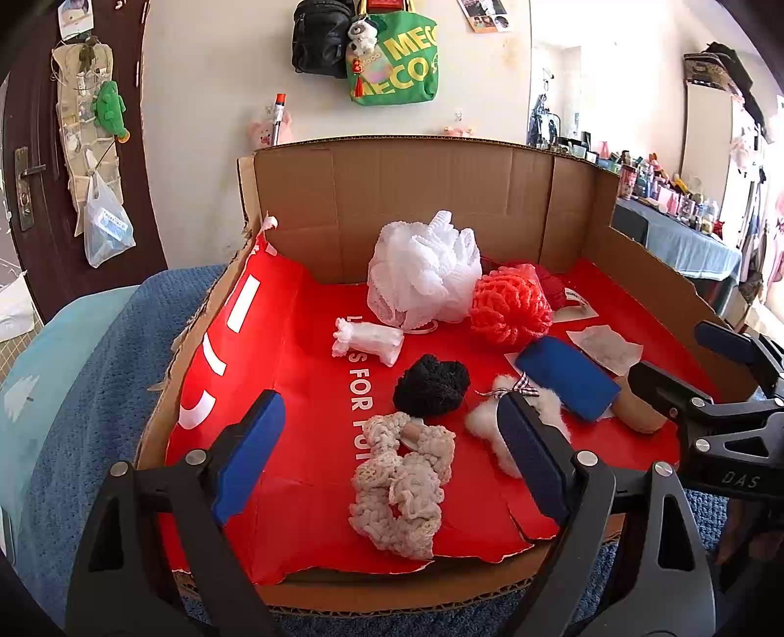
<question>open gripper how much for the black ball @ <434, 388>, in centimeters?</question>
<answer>3.4 cm</answer>
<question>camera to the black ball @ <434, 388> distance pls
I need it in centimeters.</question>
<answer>14.8 cm</answer>
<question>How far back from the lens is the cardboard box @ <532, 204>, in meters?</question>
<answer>0.269 m</answer>
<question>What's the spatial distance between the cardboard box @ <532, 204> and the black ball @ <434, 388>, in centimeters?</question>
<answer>22.7 cm</answer>
